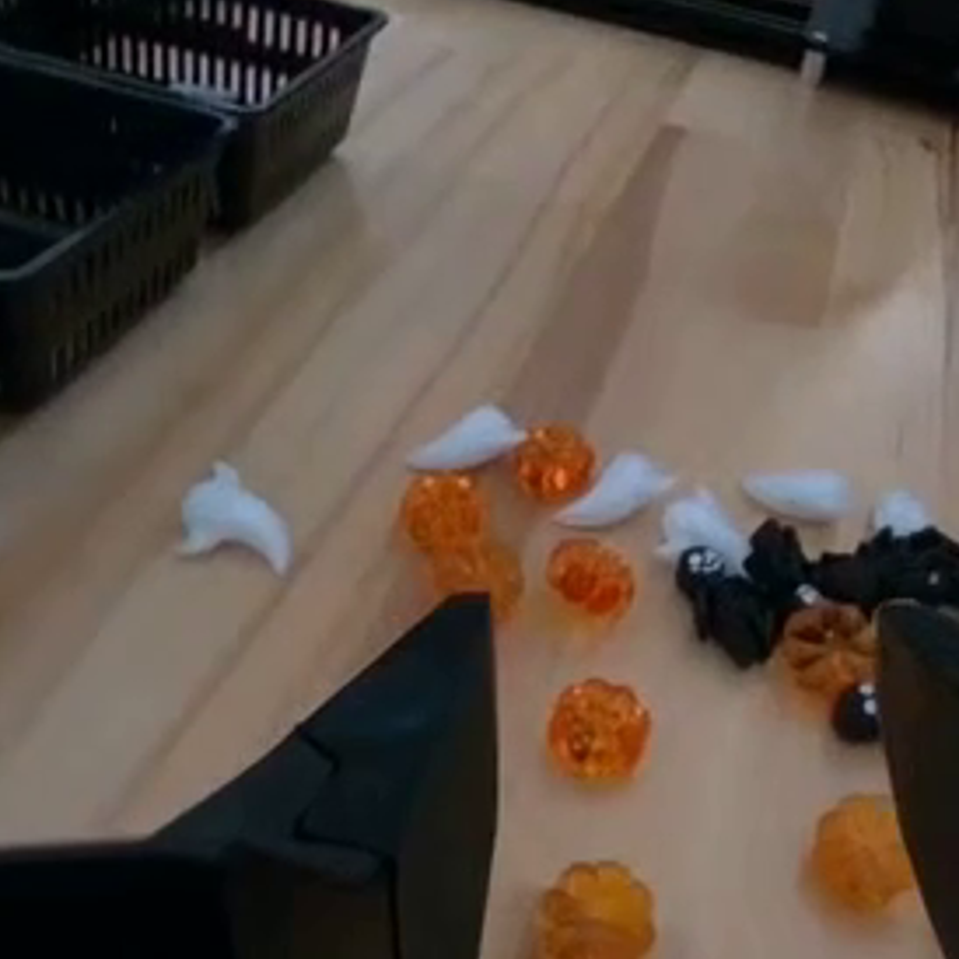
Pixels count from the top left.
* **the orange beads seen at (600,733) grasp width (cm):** 2.2
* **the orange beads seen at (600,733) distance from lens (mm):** 248
